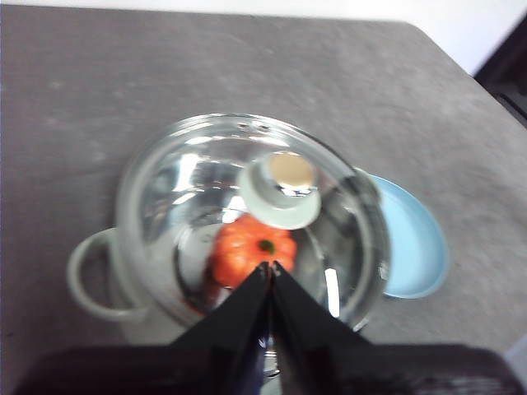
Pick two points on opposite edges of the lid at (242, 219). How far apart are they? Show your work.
True size ≈ 24.1 cm
Opposite edges: (117, 216), (383, 223)
Size in the image = √((383 - 117)² + (223 - 216)²) = 266 px
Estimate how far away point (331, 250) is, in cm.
41.9
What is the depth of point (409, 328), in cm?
46.9
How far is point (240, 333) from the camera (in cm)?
8.3
